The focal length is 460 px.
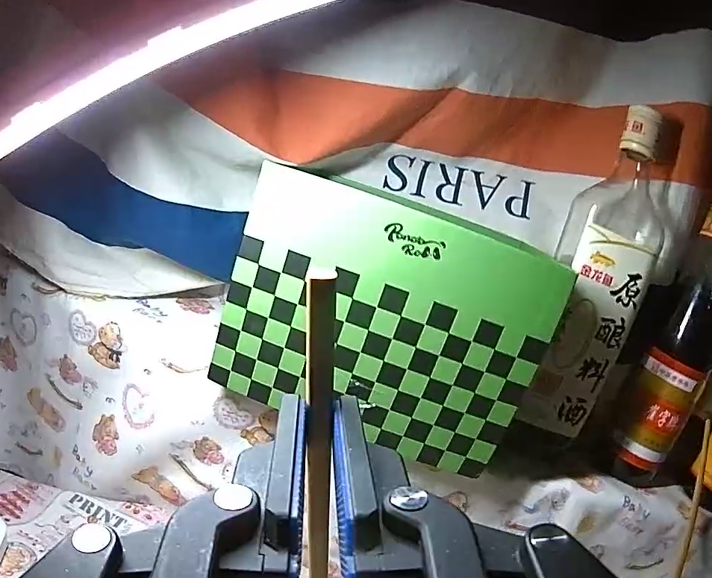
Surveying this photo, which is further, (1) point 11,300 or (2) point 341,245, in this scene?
(1) point 11,300

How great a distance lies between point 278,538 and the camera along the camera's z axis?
6.7cm

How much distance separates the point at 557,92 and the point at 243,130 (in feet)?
0.787

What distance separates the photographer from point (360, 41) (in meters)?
0.265

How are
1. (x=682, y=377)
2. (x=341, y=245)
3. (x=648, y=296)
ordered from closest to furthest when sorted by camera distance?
1. (x=341, y=245)
2. (x=682, y=377)
3. (x=648, y=296)

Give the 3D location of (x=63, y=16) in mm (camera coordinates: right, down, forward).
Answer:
(-204, -198, 236)

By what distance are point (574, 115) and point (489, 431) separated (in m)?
0.260

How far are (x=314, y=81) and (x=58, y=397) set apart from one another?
31.2 cm

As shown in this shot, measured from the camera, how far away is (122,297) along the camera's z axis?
12.26 inches

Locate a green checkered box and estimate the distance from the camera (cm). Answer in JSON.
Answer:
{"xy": [413, 344], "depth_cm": 23.5}

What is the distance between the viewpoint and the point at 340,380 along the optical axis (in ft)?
0.808

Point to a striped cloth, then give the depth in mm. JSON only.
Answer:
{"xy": [465, 106], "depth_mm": 299}

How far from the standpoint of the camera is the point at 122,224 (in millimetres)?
293

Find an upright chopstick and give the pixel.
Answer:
(319,359)

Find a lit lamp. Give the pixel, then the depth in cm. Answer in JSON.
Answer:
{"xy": [136, 54], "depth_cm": 12.8}

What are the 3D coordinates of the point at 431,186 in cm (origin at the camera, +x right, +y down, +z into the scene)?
(6.1, -8.2, 35.9)

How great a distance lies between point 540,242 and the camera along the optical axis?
33.9cm

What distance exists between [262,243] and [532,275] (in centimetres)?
14.0

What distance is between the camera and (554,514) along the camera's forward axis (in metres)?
0.269

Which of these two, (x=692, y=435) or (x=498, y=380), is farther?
(x=692, y=435)

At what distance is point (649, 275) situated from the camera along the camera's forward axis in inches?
10.26
